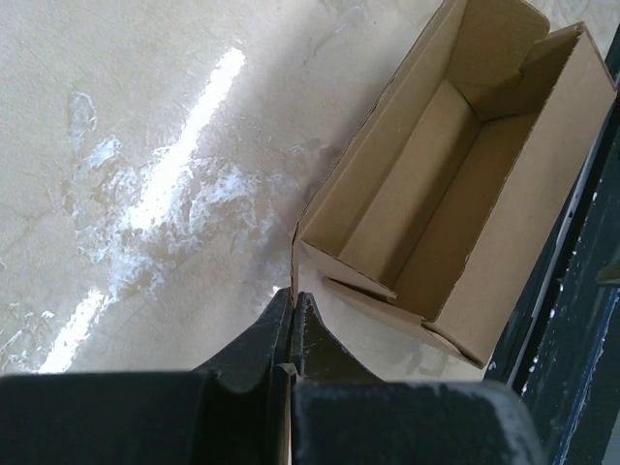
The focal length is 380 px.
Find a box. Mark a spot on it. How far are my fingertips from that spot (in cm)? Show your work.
Where the fingertips would meet: at (295, 298), depth ~ 14.8 cm
Box: at (427, 223), depth ~ 26.0 cm
Ahead = object depth - fingertip depth = 26.0 - 14.8 = 11.2 cm
Right of the fingertips ~ 8.5 cm
Down from the fingertips ~ -3.3 cm
Distance = sqrt(ahead**2 + right**2 + down**2) = sqrt(11.2**2 + 8.5**2 + (-3.3)**2) = 14.4 cm
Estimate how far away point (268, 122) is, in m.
0.238
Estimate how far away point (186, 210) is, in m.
0.222
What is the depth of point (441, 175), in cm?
26.5
